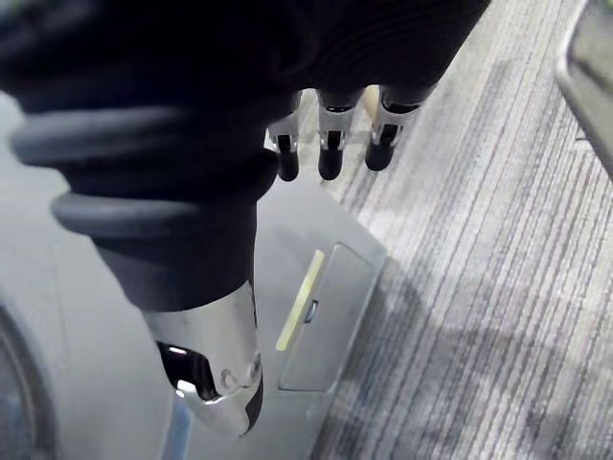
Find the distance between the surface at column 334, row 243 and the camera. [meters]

Along the camera's viewing axis, the surface at column 334, row 243 is 0.289 meters out.

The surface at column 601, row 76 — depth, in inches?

Relative to the camera, the surface at column 601, row 76 sits at a depth of 4.9 inches.

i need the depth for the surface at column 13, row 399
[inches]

The estimated depth of the surface at column 13, row 399 from the camera is 5.5 inches.

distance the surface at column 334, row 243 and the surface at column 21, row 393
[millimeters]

The surface at column 334, row 243 and the surface at column 21, row 393 sit about 240 millimeters from each other.

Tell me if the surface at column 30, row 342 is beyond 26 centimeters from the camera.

nope

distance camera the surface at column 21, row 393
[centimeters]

Relative to the camera, the surface at column 21, row 393 sits at a depth of 14.1 centimeters.

